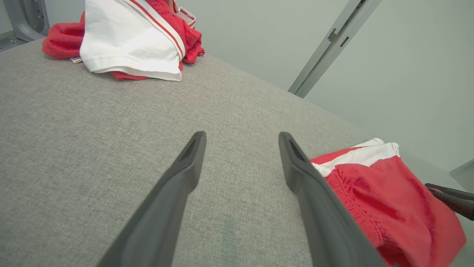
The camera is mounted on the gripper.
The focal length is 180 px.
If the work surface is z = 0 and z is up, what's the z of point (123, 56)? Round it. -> 3 centimeters
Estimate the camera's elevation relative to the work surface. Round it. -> 16 centimeters
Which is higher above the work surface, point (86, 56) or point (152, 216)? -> point (152, 216)
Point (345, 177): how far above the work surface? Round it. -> 2 centimeters
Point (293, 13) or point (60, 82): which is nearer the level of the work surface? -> point (60, 82)
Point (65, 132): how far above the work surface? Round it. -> 0 centimeters
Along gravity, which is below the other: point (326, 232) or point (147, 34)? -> point (147, 34)
